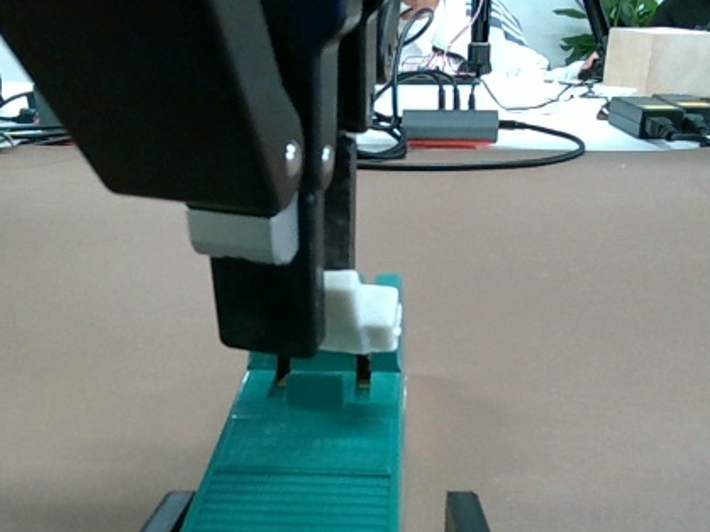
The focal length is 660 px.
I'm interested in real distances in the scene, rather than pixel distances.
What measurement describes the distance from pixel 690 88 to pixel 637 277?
2.488ft

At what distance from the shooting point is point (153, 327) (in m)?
0.28

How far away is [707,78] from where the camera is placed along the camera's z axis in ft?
3.08

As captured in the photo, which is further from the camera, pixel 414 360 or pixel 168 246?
pixel 168 246

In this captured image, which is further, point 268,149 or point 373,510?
point 373,510

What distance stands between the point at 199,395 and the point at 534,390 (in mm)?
117

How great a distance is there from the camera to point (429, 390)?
22.8 cm

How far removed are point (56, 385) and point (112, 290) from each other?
86 mm

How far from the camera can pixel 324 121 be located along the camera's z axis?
122mm

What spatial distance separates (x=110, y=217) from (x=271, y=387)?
0.30m

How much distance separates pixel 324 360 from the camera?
179mm

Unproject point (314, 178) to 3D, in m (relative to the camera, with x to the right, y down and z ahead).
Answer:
(-0.008, -0.016, 0.125)

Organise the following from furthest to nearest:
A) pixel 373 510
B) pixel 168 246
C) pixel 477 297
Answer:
1. pixel 168 246
2. pixel 477 297
3. pixel 373 510

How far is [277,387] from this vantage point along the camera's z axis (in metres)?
0.17

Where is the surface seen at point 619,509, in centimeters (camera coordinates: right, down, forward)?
(7.1, 6.5, 16.9)

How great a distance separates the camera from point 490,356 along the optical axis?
249mm

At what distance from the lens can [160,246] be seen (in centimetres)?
37.6

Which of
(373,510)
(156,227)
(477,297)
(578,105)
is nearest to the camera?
(373,510)

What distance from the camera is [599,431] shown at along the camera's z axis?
202 millimetres

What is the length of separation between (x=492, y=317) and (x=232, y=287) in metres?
0.16

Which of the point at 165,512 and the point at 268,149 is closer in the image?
the point at 268,149

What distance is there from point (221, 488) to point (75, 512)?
0.06 meters

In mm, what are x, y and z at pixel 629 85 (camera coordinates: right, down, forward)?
(417, -274, 1000)
